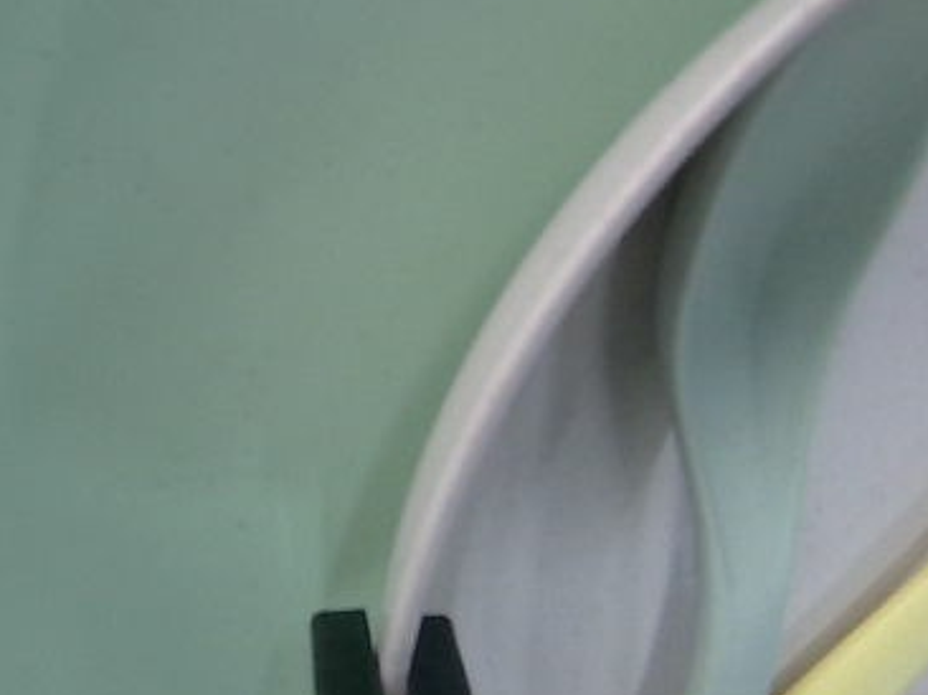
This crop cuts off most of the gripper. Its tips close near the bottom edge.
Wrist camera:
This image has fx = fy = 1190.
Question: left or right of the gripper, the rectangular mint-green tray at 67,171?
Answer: left

